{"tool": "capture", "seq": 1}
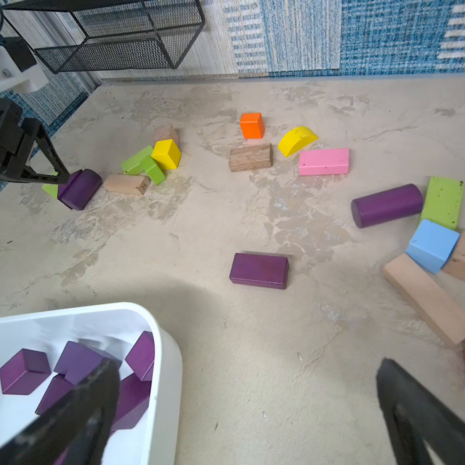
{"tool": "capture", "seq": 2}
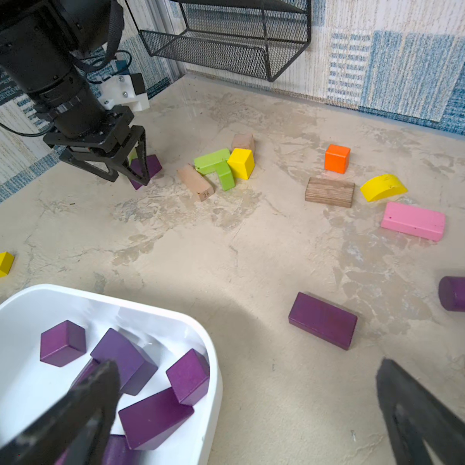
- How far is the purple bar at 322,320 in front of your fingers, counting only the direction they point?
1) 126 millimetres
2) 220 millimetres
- 1)
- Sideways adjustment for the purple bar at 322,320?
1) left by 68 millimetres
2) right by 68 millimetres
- 2)
